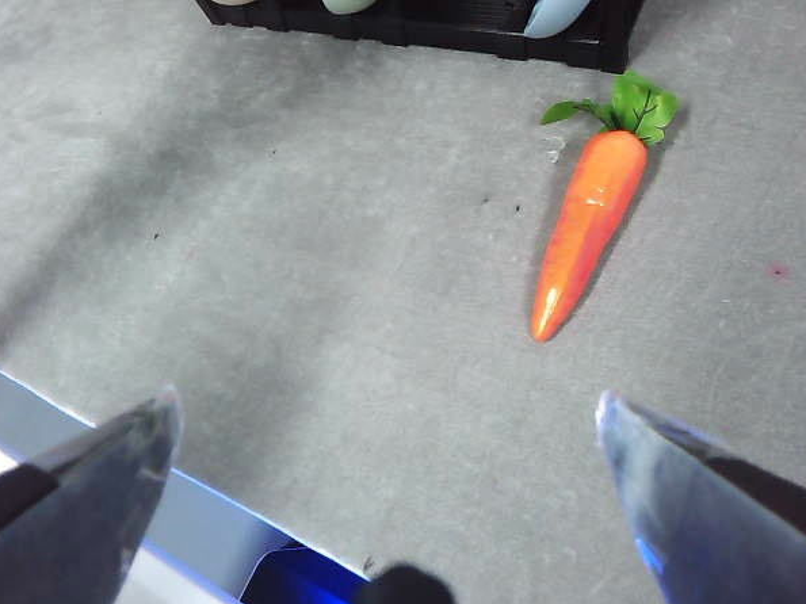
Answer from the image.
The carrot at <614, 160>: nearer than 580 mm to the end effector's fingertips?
Yes

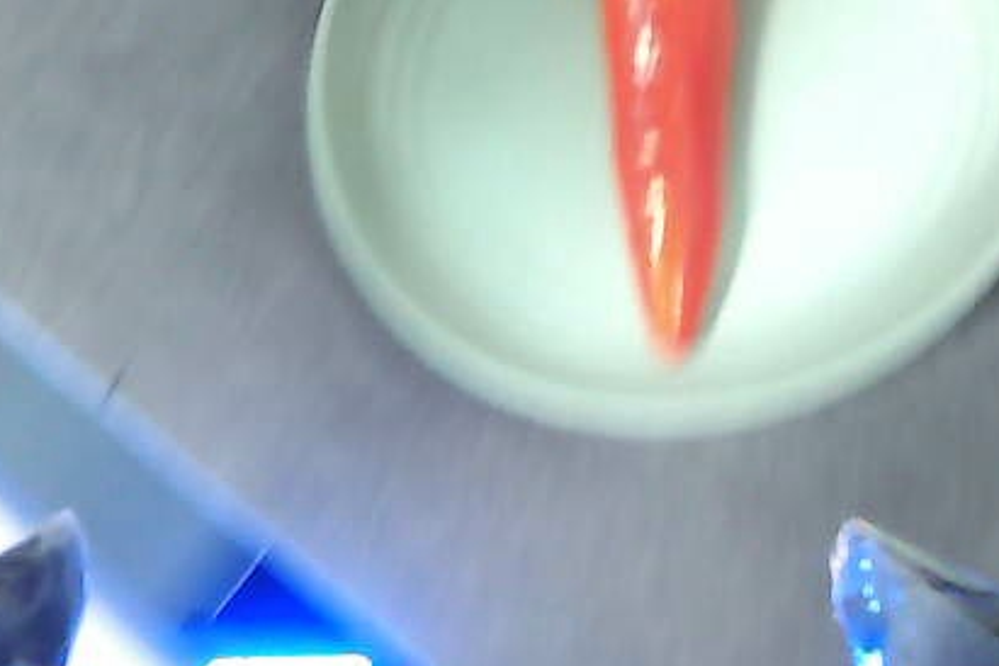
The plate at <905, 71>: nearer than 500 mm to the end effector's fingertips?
Yes

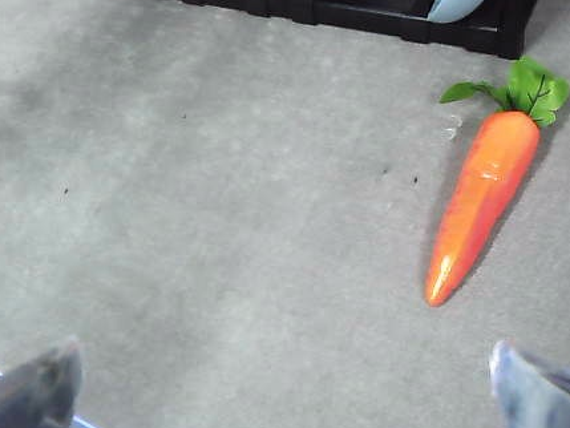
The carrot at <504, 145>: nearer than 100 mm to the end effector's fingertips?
No

